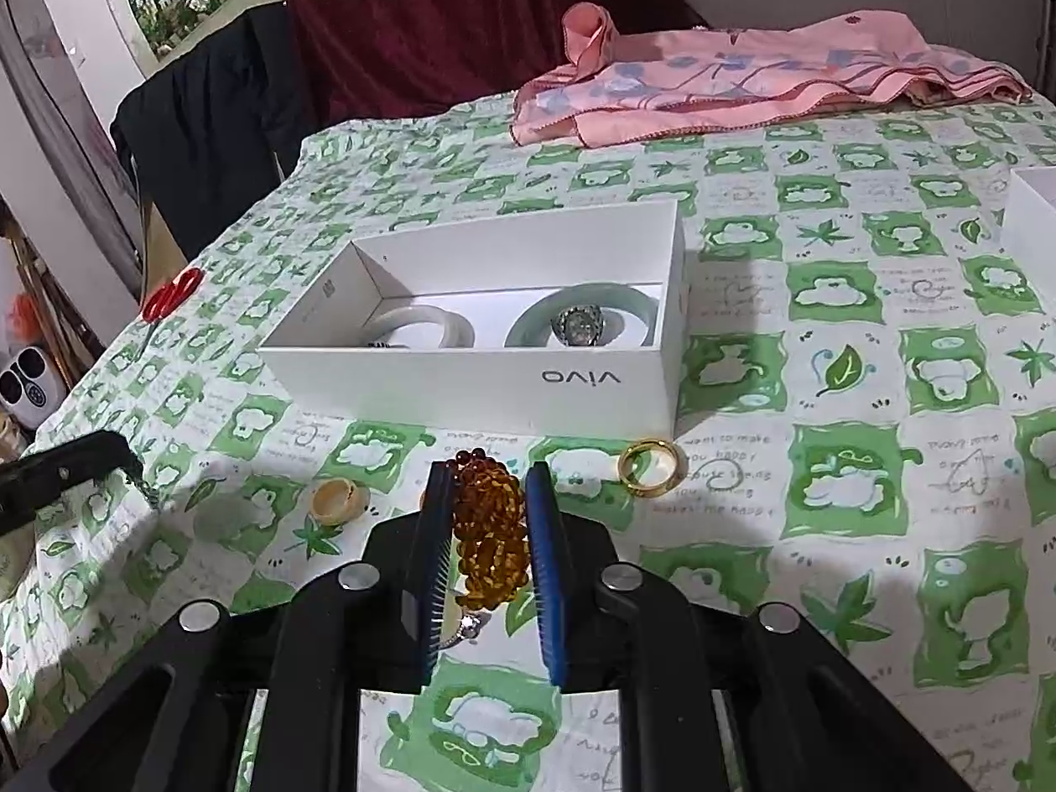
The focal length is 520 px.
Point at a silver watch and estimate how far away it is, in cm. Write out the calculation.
Position in the image: (578, 325)
Endpoints: (551, 325), (605, 325)
Apparent span = 605 - 551 = 54 px
Actual span ≈ 2.4 cm
Distance = focal length * actual span / apparent span = 520 * 2.4 / 54 = 23.1 cm
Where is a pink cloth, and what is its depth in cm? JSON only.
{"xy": [744, 80], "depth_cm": 36.3}
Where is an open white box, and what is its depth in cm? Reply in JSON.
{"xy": [484, 374], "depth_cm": 18.1}
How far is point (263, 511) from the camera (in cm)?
21.4
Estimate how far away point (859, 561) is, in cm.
11.2
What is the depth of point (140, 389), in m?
0.354
